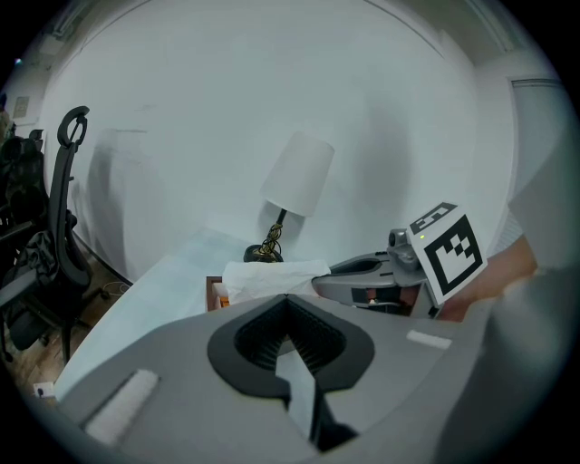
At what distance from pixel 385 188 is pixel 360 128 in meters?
0.23

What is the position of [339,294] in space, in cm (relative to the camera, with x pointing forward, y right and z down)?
(14.5, 5.7, 7.3)

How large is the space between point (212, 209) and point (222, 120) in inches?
12.57

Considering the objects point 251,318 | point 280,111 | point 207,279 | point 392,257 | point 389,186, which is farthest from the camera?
point 389,186

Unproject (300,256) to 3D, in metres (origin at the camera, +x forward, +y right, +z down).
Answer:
(0.545, 0.043, 0.104)

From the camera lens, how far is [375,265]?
14.8cm

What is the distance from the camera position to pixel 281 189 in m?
0.29

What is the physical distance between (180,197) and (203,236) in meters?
0.20

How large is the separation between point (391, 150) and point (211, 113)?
2.115 ft

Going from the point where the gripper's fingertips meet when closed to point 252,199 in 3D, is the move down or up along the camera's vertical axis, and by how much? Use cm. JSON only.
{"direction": "up", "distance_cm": 16.3}

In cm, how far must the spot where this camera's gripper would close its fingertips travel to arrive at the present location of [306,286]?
6.5

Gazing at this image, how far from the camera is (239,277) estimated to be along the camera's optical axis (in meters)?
0.15

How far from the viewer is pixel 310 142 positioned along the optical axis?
263mm

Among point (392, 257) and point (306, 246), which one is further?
point (306, 246)

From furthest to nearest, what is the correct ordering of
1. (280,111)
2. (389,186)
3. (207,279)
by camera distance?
1. (389,186)
2. (280,111)
3. (207,279)

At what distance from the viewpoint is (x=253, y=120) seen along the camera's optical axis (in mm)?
364

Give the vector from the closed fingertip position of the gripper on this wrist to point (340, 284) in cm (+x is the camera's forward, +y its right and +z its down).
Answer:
(3.2, 4.8, 0.6)

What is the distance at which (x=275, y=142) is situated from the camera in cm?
39.3

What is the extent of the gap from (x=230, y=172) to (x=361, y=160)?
0.45 metres

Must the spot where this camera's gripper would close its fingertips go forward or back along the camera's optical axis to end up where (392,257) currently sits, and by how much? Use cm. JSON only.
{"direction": "forward", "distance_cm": 2.6}

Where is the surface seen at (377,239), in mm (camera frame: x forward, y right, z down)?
(514, 366, 35)

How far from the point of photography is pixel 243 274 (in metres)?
0.14

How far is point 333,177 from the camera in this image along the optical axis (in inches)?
17.10

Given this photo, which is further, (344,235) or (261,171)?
(344,235)

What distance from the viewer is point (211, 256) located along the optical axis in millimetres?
361

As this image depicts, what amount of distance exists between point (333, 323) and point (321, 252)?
0.49m
